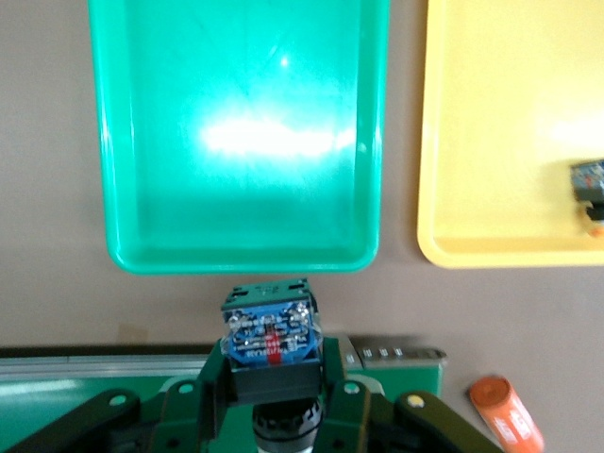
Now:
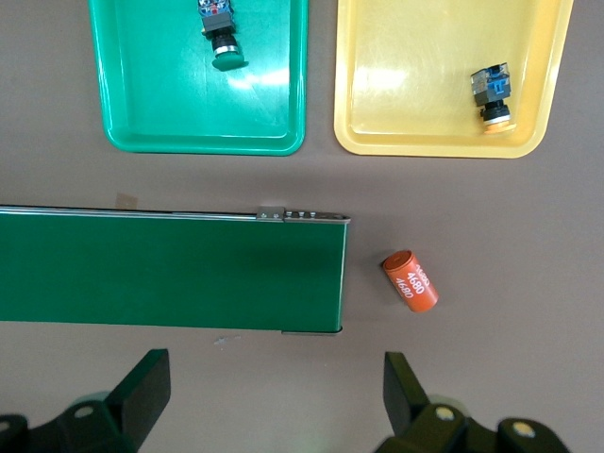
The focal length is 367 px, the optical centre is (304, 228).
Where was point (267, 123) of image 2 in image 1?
[327, 229]
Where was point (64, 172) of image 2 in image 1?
[45, 300]
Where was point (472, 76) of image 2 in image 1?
[572, 168]
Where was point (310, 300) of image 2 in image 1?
out of view
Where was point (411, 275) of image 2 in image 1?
[514, 415]
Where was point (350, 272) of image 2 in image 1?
hidden
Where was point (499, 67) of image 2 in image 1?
out of view
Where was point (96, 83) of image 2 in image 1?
[97, 184]
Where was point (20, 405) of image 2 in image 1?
out of view
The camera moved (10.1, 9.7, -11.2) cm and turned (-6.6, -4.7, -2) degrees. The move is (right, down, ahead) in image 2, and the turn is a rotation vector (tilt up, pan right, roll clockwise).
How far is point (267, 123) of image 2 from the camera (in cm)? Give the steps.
Match in image 1: (327, 229)
Lens distortion: small
Without the rotation = (327, 229) rotated by (6.6, 4.7, 2) degrees = (358, 188)
Disparity in x = 358 − 267 = 91 px
Pixels from centre = 358 − 304 = 54 px
Depth = (focal length × move right − pixels from centre × move ahead) ÷ disparity = (367 × 10.1 − 54 × (-11.2)) ÷ 91 = (3706.7 − (-604.8)) ÷ 91 = 4311.5 ÷ 91 = 47.4 cm
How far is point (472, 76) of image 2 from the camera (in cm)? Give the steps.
Match in image 1: (572, 168)
Lens distortion: small
Without the rotation = (572, 168) rotated by (6.6, 4.7, 2) degrees = (632, 129)
Disparity in x = 632 − 472 = 160 px
Pixels from centre = 632 − 304 = 328 px
Depth = (focal length × move right − pixels from centre × move ahead) ÷ disparity = (367 × 10.1 − 328 × (-11.2)) ÷ 160 = (3706.7 − (-3673.6)) ÷ 160 = 7380.3 ÷ 160 = 46.1 cm
